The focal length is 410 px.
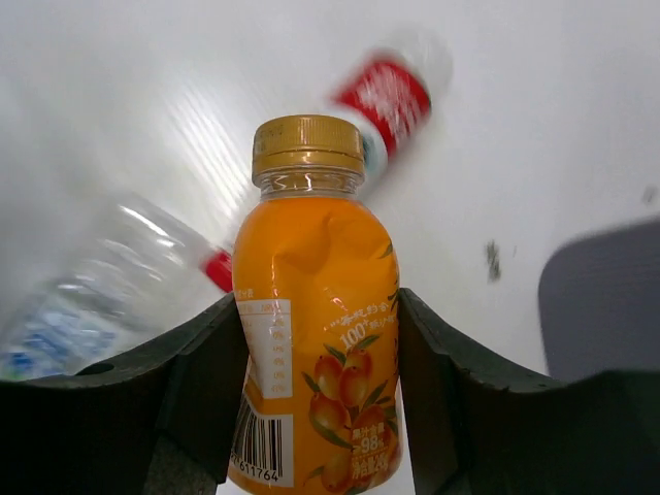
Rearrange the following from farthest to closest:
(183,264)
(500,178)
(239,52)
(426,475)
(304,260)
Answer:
(500,178) > (239,52) > (183,264) > (304,260) > (426,475)

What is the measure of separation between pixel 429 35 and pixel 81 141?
29.6 cm

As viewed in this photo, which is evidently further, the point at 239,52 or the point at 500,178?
the point at 500,178

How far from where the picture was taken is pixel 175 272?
295 millimetres

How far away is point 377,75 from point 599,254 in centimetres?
20.0

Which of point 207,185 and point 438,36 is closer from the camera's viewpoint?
point 207,185

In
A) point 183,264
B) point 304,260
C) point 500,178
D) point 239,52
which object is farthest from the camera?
point 500,178

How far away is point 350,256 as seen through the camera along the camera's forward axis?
0.13m

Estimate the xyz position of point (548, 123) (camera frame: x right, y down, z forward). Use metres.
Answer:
(0.188, -0.109, 0.362)

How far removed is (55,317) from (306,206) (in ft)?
0.59

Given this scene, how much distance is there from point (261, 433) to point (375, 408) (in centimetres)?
3.4

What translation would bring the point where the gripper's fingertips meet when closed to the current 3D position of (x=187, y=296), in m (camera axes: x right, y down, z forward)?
(-0.105, 0.019, 0.145)

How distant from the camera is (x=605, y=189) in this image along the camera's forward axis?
0.36 m

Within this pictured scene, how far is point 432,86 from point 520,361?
242 millimetres

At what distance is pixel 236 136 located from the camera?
1.034 feet

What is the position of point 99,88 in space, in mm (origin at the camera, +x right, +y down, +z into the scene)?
(-182, -119, 304)

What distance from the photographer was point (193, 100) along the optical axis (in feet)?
1.03

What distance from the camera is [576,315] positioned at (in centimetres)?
28.9

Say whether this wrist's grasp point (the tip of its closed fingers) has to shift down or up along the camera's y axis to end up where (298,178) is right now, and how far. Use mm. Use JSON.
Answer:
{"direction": "up", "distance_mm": 41}

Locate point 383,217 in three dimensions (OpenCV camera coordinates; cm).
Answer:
(3.5, -2.2, 32.6)

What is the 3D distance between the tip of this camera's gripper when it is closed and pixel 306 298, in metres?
0.03

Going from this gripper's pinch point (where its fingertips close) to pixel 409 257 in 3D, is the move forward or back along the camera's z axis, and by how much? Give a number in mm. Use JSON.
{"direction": "forward", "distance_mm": 176}

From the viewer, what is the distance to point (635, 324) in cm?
23.6

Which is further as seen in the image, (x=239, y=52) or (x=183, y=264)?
(x=239, y=52)

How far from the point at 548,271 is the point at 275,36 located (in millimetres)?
296

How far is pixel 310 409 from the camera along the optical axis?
0.11m

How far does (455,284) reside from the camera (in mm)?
328
